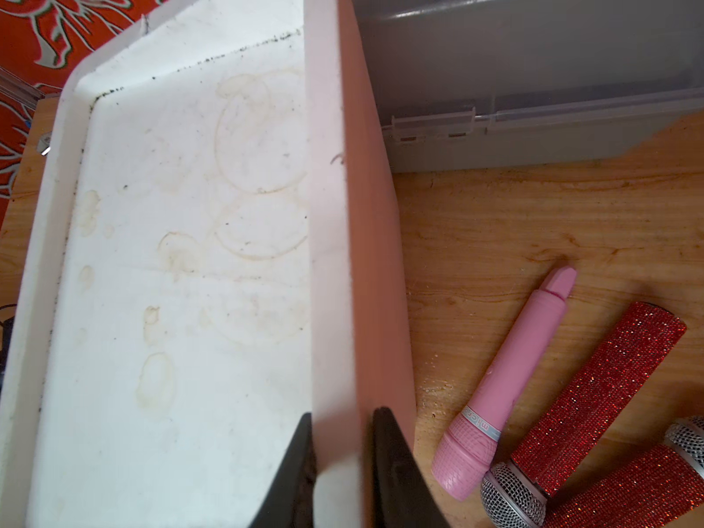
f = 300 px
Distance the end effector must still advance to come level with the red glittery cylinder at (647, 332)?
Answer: 14.3 centimeters
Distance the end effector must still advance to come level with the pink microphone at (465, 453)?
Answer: 10.8 centimeters
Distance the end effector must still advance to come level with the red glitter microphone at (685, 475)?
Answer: 7.8 centimeters
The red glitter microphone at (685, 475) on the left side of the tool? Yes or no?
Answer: No
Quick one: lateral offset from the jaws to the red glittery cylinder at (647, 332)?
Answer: 25.9 centimeters to the right
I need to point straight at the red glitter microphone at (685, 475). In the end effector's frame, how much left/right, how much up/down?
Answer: 26.7 centimeters to the right; 16.2 centimeters down
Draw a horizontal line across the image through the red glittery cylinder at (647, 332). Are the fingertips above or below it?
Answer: Below
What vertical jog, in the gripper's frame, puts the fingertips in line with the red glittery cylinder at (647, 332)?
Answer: 8.2 centimeters down
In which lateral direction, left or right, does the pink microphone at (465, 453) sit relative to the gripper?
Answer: Right
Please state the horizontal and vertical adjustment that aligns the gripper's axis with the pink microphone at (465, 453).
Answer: 10.7 centimeters to the right; 18.7 centimeters down
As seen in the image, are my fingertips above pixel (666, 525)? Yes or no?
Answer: Yes
